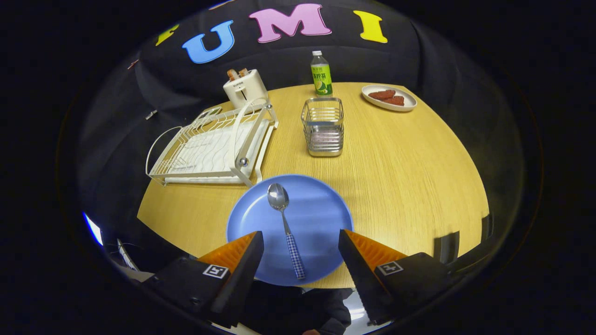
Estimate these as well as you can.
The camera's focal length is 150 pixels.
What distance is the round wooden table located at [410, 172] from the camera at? The depth is 232 mm.
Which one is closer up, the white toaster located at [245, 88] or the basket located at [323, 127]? The basket.
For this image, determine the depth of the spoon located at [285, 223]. Somewhere near 226 mm.
